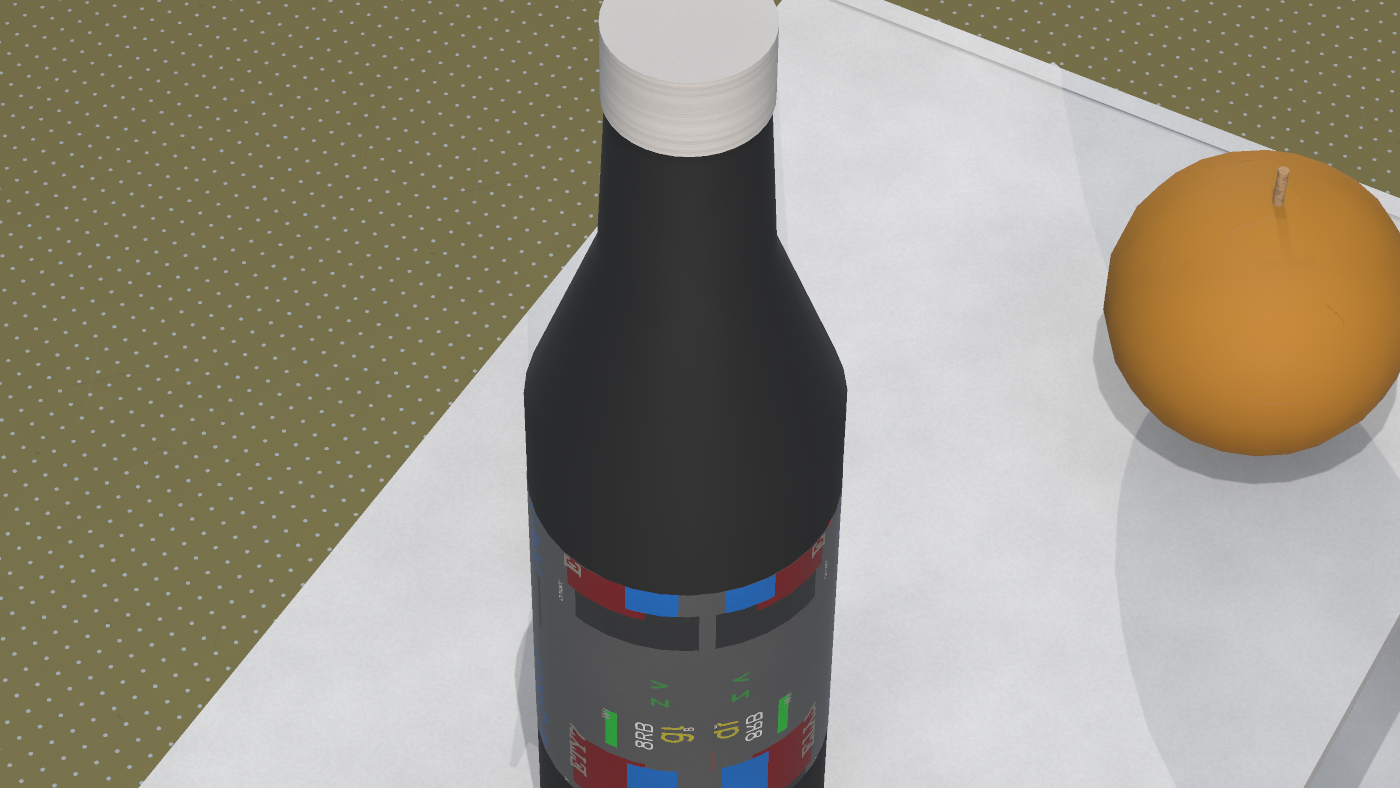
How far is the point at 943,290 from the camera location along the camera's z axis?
2.875ft

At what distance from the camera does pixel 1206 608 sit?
2.665ft

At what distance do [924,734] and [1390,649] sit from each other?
0.797ft

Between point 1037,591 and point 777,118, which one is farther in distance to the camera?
point 777,118

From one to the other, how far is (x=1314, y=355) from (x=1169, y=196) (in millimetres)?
51

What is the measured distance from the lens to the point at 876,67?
928 mm

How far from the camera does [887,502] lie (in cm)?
83.2

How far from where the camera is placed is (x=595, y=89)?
8.875ft

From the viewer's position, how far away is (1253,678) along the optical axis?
0.799m

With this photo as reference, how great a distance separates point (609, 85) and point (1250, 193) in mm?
248

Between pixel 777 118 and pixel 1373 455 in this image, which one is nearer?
pixel 1373 455

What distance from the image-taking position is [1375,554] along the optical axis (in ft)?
2.700

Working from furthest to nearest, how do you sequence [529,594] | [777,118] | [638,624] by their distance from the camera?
[777,118]
[529,594]
[638,624]

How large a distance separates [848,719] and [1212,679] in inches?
3.21

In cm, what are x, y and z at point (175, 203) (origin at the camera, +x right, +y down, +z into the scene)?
(-38.0, -13.8, 262.3)

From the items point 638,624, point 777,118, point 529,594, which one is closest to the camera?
point 638,624

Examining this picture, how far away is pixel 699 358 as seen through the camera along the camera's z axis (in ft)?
2.083

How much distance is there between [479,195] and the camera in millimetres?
2631

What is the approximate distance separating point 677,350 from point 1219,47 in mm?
2160

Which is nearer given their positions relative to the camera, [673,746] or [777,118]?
[673,746]

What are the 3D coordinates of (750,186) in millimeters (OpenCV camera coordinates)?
(9, -35, 615)

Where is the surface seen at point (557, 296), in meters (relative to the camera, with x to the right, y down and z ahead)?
(-0.034, -0.024, 0.874)

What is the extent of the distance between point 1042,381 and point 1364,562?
3.48 inches
